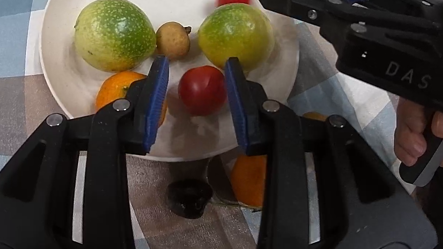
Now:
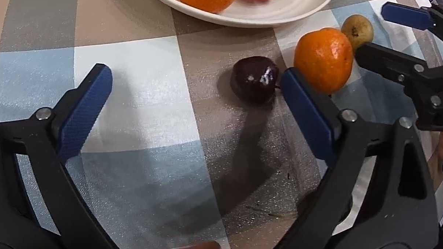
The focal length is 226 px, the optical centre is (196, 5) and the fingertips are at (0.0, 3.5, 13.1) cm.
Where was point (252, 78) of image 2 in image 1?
[184, 207]
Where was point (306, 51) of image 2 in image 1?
[241, 177]
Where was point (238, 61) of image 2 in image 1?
[175, 182]
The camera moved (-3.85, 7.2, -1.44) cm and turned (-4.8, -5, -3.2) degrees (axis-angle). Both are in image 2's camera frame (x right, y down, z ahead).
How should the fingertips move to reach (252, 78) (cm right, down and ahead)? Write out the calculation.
Same point in image 1: (184, 207)
Lens distortion: too large to triangulate
Depth by eye ~ 12.4 cm
Right of the camera ~ 3.3 cm
Down from the camera ~ 4.3 cm
Offset = (right, down, depth) - fingertips = (3.3, 4.3, 12.4) - (0.0, 3.5, 13.1) = (3.3, 0.8, -0.7) cm
Between the fingers? maybe
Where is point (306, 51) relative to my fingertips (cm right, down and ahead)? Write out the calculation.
Same point in image 1: (241, 177)
Lens distortion: too large to triangulate
Depth by eye ~ 13.2 cm
Right of the camera ~ 7.2 cm
Down from the camera ~ 3.0 cm
Offset = (right, down, depth) - fingertips = (7.2, 3.0, 13.2) - (0.0, 3.5, 13.1) = (7.2, -0.5, 0.1) cm
Between the fingers? no
